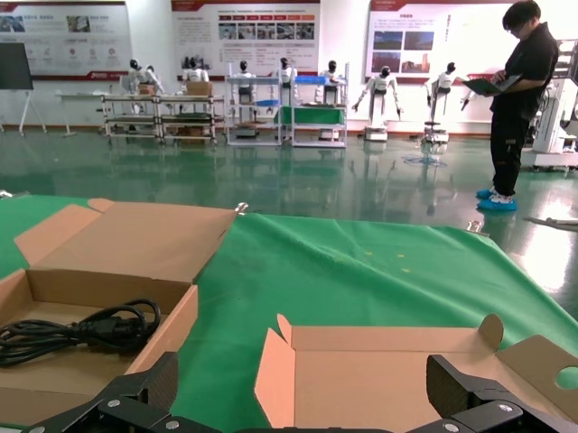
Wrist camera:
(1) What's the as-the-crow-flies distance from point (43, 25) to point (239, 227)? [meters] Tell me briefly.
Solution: Looks like 6.54 m.
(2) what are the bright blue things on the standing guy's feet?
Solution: Shoe covers
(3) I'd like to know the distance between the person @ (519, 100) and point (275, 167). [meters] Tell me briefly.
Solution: My estimate is 2.50 m.
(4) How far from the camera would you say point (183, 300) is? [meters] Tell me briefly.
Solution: About 0.43 m from the camera.
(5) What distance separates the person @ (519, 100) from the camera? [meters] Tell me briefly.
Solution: 2.53 m, roughly.
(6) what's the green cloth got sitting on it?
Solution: Two open cardboard boxes are sitting on the green cloth.
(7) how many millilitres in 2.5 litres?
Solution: 2.5 litres is 2500 millilitres.
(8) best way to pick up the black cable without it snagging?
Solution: Grip the coiled bundle around the middle and lift it straight up slowly so no loose loops catch on the box edges.
